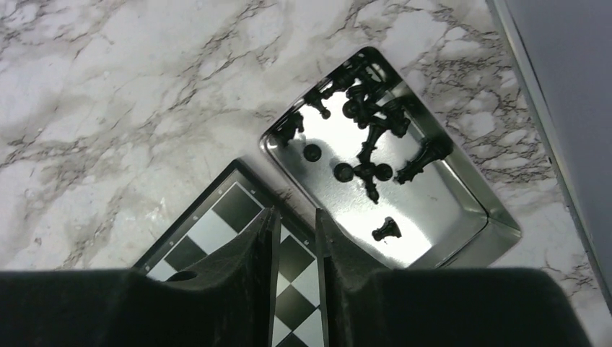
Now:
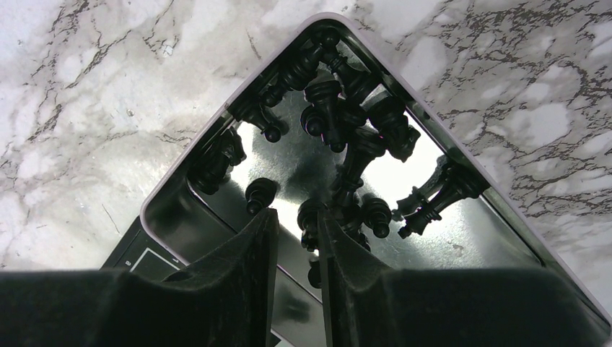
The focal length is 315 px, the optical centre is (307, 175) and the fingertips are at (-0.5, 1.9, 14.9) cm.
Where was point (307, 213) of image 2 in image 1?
[340, 166]
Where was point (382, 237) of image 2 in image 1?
[386, 180]
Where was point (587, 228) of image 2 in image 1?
[511, 192]
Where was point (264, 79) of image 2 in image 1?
[324, 83]
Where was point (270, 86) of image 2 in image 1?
[327, 87]
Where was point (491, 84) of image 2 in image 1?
[450, 98]
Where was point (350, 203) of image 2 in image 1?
[367, 160]
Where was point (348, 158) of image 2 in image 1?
[370, 130]
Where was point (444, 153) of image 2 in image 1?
[425, 136]
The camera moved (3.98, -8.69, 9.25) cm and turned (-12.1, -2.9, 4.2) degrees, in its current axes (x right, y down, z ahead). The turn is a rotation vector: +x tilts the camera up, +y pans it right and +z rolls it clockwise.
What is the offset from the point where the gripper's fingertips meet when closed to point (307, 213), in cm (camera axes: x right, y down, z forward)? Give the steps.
Match in image 1: (340, 166)
Lens distortion: small
With the camera's turn undone = (340, 166) rotated by (12.1, 2.9, -4.2) degrees = (354, 95)
Disparity in y = 95 - 213 = -118 px
Pixels from centre = 95 - 175 = -80 px
Depth = (focal length * move down - pixels from centre * move ahead) / disparity = (315 * (-8.69) - (-80) * 9.25) / (-118) = (-2737.35 - (-740)) / (-118) = -1997.35 / (-118) = 16.9 cm
Right of the camera = (x - centre x) * depth / focal length = (307 - 307) * 16.9 / 315 = 0.0 cm
Down from the camera = (y - centre y) * depth / focal length = (213 - 175) * 16.9 / 315 = 2.0 cm
From the fingertips = (right, down, depth) - fingertips = (0.0, 2.0, 16.9) - (-0.5, 1.9, 14.9) = (0.5, 0.1, 2.0) cm
Between the fingers? maybe
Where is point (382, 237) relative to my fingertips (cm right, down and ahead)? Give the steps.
Match in image 1: (386, 180)
Lens distortion: small
With the camera's turn undone = (386, 180) rotated by (12.1, 2.9, -4.2) degrees = (403, 106)
Disparity in y = 106 - 237 = -131 px
Pixels from centre = 106 - 175 = -69 px
Depth = (focal length * move down - pixels from centre * move ahead) / disparity = (315 * (-8.69) - (-69) * 9.25) / (-131) = (-2737.35 - (-638.25)) / (-131) = -2099.1 / (-131) = 16.0 cm
Right of the camera = (x - centre x) * depth / focal length = (382 - 307) * 16.0 / 315 = 3.8 cm
Down from the camera = (y - centre y) * depth / focal length = (237 - 175) * 16.0 / 315 = 3.1 cm
From the fingertips = (right, down, depth) - fingertips = (3.8, 3.1, 16.0) - (-0.5, 1.9, 14.9) = (4.3, 1.2, 1.1) cm
Between the fingers? maybe
